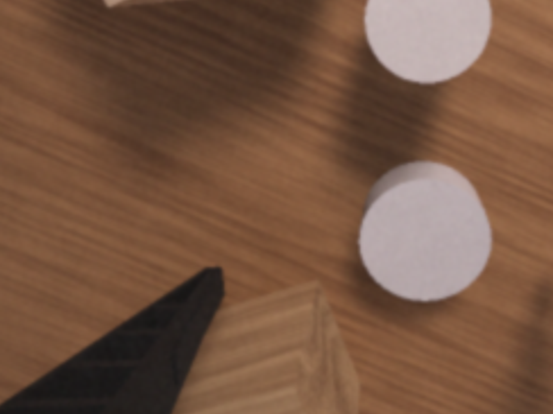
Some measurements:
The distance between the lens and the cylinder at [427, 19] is 9.4 cm.
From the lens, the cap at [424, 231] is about 12.8 cm away.
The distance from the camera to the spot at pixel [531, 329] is 14.6 cm.
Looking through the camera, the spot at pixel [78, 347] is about 17.1 cm away.
